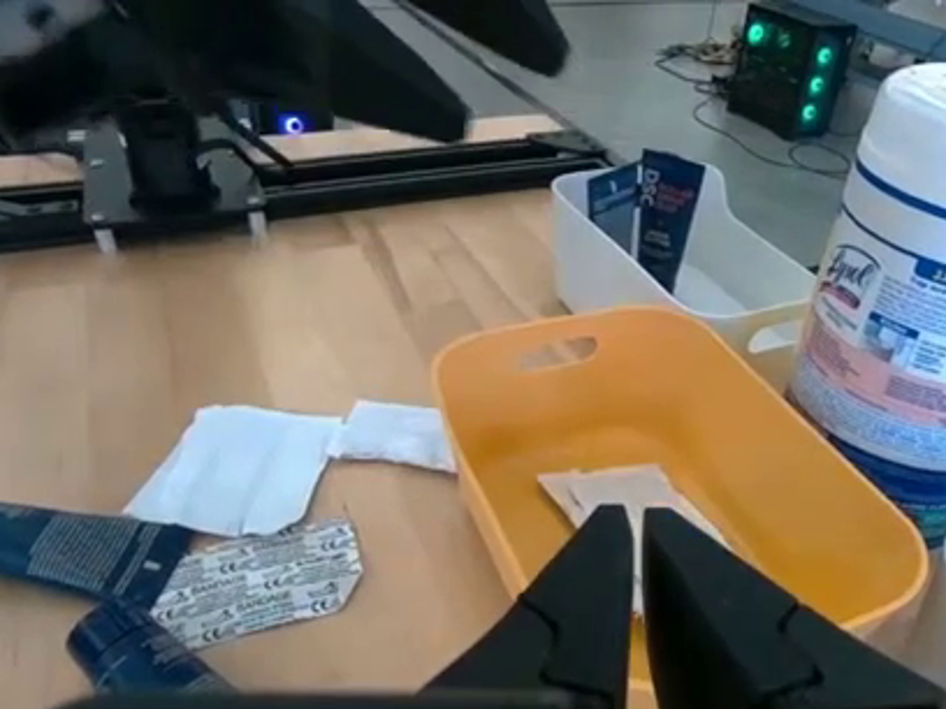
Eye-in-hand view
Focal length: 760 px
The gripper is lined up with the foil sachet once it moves 15.3cm left and 13.3cm down.
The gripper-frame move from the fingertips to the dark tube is 5.1cm right, 1.3cm up and 42.6cm forward.
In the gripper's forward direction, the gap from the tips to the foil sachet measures 19.0cm.
